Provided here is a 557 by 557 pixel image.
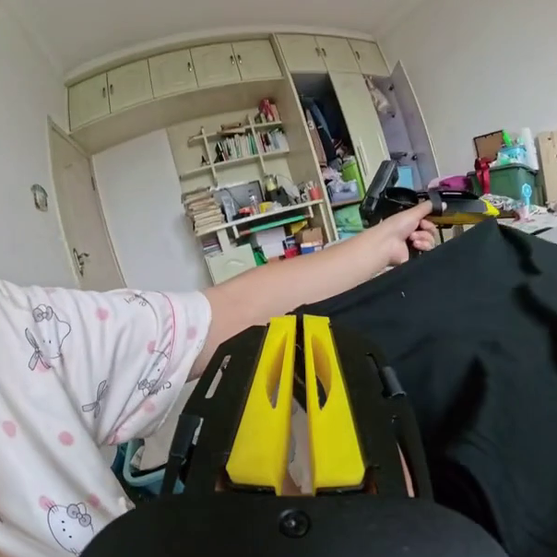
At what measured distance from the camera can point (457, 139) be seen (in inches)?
117.06

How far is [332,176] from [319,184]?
36.6 centimetres

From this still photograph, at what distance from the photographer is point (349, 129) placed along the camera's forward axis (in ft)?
11.506

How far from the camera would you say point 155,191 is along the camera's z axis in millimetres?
3748

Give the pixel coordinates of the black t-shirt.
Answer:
(538, 373)

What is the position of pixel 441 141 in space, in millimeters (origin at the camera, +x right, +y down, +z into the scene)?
(2372, -2169, 3235)

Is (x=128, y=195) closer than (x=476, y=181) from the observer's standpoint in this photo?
No

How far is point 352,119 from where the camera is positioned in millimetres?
3505

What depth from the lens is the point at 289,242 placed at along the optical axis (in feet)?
12.845

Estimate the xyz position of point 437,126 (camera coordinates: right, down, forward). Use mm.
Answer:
(2320, -2405, 3205)

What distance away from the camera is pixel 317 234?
365.6 cm

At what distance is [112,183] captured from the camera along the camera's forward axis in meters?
3.575

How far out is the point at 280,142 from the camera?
13.070 feet

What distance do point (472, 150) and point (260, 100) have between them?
128.72 inches

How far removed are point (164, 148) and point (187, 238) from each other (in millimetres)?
1545

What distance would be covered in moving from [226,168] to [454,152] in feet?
11.208
